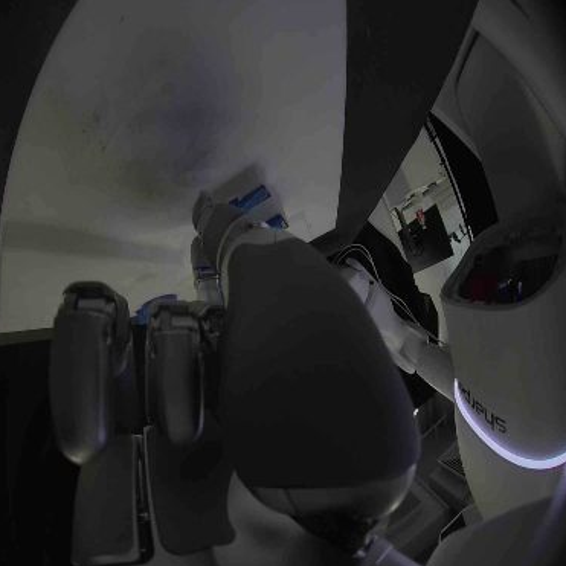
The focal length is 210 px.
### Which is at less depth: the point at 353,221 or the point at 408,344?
The point at 353,221

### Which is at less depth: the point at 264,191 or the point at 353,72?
The point at 353,72

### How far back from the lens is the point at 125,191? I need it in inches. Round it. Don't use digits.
Three inches

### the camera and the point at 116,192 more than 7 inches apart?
Nope

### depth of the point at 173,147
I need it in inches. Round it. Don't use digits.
Three inches

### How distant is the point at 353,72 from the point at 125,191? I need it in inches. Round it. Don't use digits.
Five inches

